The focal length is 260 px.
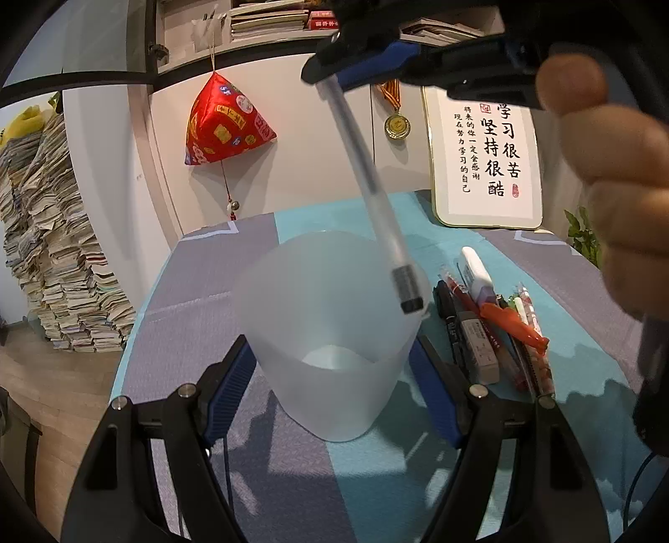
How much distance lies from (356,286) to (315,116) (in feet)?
1.684

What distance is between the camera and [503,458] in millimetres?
97

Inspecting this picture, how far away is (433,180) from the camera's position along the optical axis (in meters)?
0.312

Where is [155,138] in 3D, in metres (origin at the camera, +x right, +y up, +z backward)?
(-0.423, 0.315, -0.426)

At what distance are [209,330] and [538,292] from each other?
0.323 metres

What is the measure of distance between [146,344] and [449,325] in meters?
0.267

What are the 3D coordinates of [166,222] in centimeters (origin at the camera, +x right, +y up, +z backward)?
(-42.0, 12.3, -52.2)

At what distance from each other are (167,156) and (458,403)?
668mm

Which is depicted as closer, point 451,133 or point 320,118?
point 451,133

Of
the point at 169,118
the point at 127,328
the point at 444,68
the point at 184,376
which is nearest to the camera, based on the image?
the point at 444,68

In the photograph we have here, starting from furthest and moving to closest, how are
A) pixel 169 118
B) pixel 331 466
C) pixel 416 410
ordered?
pixel 169 118, pixel 416 410, pixel 331 466

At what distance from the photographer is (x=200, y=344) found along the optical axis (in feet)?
0.618

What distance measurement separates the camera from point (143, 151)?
40.4 cm

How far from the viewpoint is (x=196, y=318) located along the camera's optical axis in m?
0.215

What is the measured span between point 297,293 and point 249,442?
0.099 m

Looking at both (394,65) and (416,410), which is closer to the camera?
(394,65)

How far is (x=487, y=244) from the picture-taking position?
0.282 meters

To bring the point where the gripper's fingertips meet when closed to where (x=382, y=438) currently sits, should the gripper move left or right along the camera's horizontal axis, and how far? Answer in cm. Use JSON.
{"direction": "right", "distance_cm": 2.7}

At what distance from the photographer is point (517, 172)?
29.1 centimetres

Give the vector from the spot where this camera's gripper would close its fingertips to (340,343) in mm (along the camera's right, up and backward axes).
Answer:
(2, -12, -35)

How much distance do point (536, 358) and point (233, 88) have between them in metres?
0.600

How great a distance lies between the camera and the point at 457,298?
212 millimetres

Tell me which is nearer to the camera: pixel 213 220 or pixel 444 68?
pixel 444 68

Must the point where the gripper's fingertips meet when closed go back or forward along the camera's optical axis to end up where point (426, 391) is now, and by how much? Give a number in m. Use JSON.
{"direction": "back", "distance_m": 0.041}

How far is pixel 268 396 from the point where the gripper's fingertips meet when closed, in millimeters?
69

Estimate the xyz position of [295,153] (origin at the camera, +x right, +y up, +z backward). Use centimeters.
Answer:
(-9.4, 27.2, -53.8)

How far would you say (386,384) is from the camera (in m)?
0.096
